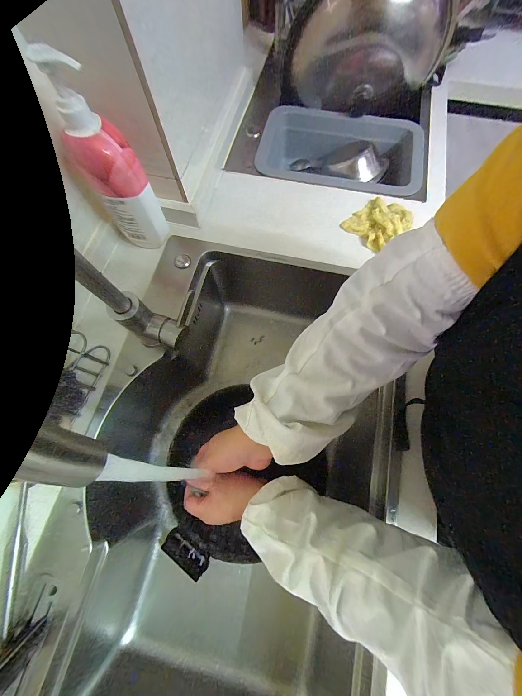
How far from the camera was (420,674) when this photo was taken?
0.188m

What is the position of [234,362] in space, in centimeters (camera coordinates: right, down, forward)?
(-6.6, 3.7, 65.2)

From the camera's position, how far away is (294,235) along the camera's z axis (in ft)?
1.710

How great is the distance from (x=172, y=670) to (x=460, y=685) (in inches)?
19.80

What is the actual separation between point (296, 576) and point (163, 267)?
53.8 centimetres

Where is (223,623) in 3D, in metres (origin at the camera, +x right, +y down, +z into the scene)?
(-0.076, 0.555, 0.518)

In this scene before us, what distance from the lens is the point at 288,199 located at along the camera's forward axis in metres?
0.552

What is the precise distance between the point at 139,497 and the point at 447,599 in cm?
51.0

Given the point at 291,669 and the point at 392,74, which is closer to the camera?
the point at 291,669

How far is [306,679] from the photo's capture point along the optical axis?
459 millimetres

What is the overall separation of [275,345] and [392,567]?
485 mm

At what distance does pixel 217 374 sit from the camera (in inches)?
25.19

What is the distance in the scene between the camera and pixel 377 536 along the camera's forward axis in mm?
256

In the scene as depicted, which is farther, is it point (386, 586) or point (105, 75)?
point (105, 75)

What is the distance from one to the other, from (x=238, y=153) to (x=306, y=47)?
9.61 inches

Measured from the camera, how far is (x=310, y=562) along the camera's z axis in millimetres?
256

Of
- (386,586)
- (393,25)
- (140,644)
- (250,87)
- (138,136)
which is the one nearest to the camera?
(386,586)

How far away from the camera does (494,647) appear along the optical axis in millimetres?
163

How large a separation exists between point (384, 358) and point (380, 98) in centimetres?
78.0

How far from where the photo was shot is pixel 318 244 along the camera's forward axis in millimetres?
516

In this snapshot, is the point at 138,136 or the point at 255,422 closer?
the point at 255,422

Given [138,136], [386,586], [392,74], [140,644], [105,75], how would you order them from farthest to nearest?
[392,74] > [140,644] > [138,136] > [105,75] > [386,586]

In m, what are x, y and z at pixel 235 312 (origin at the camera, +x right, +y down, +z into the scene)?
(-0.066, -0.092, 0.659)
